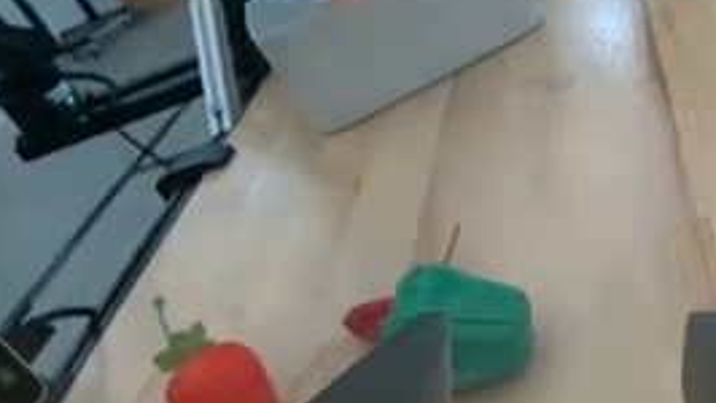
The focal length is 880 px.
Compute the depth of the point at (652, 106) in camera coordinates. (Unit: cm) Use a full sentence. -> From the viewpoint of this photo, the point at (652, 106) is 43.8 cm away.
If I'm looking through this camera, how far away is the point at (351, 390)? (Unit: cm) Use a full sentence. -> From the viewpoint of this photo, the point at (351, 390) is 8.2 cm away.
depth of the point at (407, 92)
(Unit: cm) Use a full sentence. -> The point at (407, 92) lies at roughly 58.7 cm from the camera.
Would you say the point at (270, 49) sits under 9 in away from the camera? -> No.
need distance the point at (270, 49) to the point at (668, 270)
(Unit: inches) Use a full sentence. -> A straight line from the point at (270, 49) to the point at (668, 270) would be 12.2 in long.
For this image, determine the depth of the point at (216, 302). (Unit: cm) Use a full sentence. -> The point at (216, 302) has a depth from the camera of 48.8 cm.
